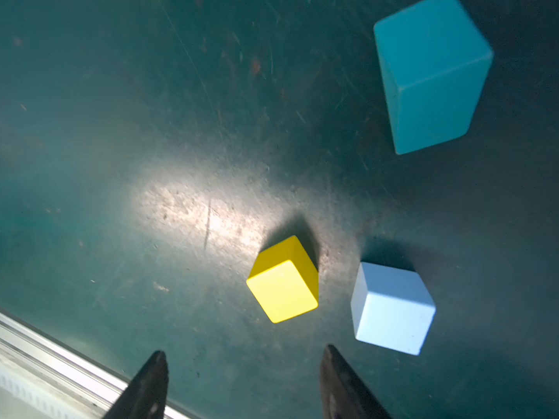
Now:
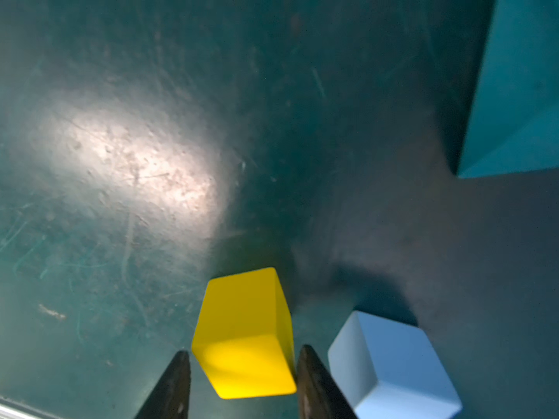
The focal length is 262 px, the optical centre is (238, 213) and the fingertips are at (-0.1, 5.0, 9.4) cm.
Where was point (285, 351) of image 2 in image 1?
[304, 275]
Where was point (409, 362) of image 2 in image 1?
[398, 284]
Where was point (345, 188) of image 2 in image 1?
[331, 173]
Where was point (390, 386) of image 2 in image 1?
[379, 295]
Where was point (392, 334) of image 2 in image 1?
[389, 273]
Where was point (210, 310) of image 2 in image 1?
[257, 261]
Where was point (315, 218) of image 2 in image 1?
[318, 196]
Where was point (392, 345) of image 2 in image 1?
[387, 278]
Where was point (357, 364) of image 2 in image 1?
[361, 291]
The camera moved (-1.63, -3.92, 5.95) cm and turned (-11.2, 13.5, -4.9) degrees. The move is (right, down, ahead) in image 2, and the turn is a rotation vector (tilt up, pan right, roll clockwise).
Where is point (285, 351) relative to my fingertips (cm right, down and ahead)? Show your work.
Match in image 1: (304, 275)
Lens distortion: small
With the camera's turn undone = (304, 275) rotated by (11.2, -13.5, 4.9) degrees = (237, 224)
Shift in y = 224 - 351 = -127 px
Pixels from centre = 224 - 213 = 11 px
Depth = (focal length * move down - pixels from centre * move ahead) / shift = (262 * (-3.92) - 11 * 5.95) / (-127) = (-1027.04 - 65.45) / (-127) = -1092.49 / (-127) = 8.6 cm
Right of the camera ~ 1.6 cm
Down from the camera ~ 4.3 cm
Offset = (right, down, depth) - fingertips = (1.6, 4.3, 8.6) - (-0.1, 5.0, 9.4) = (1.7, -0.7, -0.8) cm
Between the fingers? maybe
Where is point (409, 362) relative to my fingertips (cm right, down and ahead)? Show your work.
Match in image 1: (398, 284)
Lens distortion: small
With the camera's turn undone = (398, 284) rotated by (11.2, -13.5, 4.9) degrees = (315, 236)
Shift in y = 236 - 362 = -126 px
Pixels from centre = 236 - 213 = 23 px
Depth = (focal length * move down - pixels from centre * move ahead) / shift = (262 * (-3.92) - 23 * 5.95) / (-126) = (-1027.04 - 136.85) / (-126) = -1163.89 / (-126) = 9.2 cm
Right of the camera ~ 6.0 cm
Down from the camera ~ 5.0 cm
Offset = (right, down, depth) - fingertips = (6.0, 5.0, 9.2) - (-0.1, 5.0, 9.4) = (6.1, 0.0, -0.2) cm
Between the fingers? no
